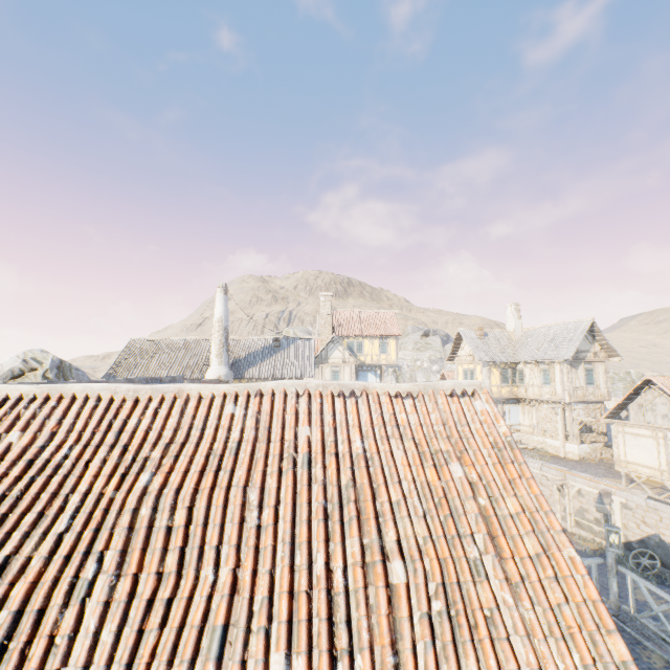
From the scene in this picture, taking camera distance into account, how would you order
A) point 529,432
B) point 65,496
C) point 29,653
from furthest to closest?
point 529,432 > point 65,496 > point 29,653

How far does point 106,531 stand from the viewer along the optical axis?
3.65 metres

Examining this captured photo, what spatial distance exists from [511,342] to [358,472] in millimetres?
29903

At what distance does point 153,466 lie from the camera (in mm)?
4250

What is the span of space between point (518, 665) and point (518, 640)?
0.19m

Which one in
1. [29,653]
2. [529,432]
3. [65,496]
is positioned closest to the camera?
[29,653]

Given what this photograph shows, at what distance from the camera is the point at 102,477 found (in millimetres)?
4168

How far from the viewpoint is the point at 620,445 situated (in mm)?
20859

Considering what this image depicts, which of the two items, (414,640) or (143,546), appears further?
(143,546)

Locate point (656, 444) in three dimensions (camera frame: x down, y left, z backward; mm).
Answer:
(6194, -18228, -18969)

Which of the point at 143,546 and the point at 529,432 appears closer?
the point at 143,546

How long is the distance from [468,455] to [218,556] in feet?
10.9

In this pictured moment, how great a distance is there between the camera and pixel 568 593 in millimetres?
3461

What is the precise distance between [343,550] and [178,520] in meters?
1.90

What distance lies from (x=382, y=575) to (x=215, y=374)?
764 inches

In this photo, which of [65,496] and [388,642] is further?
[65,496]

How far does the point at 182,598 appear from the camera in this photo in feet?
10.6

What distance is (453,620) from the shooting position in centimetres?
324

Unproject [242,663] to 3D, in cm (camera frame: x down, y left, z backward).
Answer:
(287, 81, -293)

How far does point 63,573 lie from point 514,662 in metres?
4.40

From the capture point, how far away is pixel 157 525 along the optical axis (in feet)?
12.4

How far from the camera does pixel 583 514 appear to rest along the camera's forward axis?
763 inches

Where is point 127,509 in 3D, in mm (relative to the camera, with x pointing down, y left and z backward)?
(2021, 2410, -3885)
